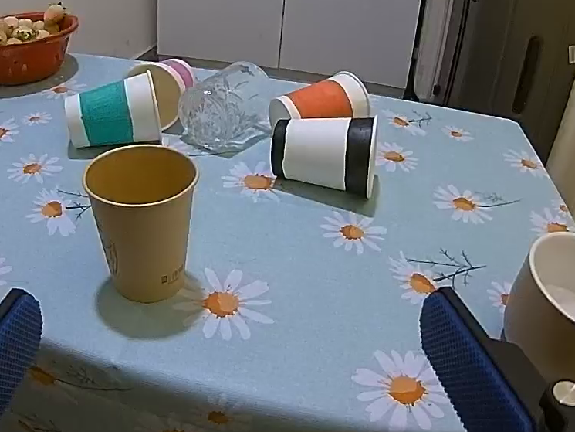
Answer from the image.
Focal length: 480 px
If depth is the z coordinate along the optical axis, pointing away from the lens, is the depth of the upright paper cup seen at column 143, row 221 lower than that of the black-banded cup seen at column 324, row 150?
=> Yes
Starting above the black-banded cup seen at column 324, row 150, does the gripper need to move left in the image to reach the upright paper cup seen at column 143, row 221?
=> Yes
Would a gripper moving from the upright paper cup seen at column 143, row 221 to the black-banded cup seen at column 324, row 150 need to go rightward in the frame?
=> Yes
